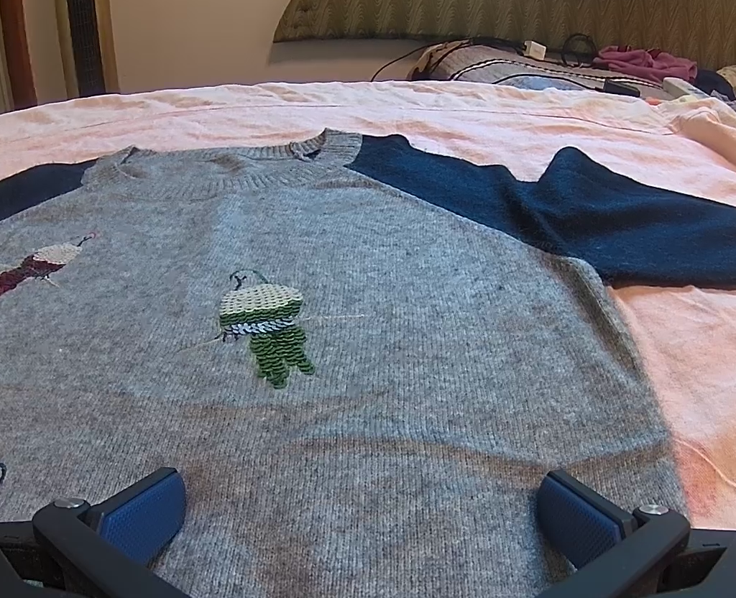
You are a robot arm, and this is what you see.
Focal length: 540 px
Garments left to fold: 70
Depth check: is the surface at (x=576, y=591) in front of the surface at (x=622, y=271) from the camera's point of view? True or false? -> True
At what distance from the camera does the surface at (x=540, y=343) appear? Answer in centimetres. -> 19.3
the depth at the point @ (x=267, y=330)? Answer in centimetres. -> 20.0
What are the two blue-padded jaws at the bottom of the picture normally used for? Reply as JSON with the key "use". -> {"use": "gripping and holding objects"}
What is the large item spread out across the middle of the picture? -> It is a grey knitted sweater with dark blue sleeves.
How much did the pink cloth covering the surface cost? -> Can't tell from the photo.
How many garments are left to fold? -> There are 70 garments left to fold.
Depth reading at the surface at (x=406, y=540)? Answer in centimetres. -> 12.5
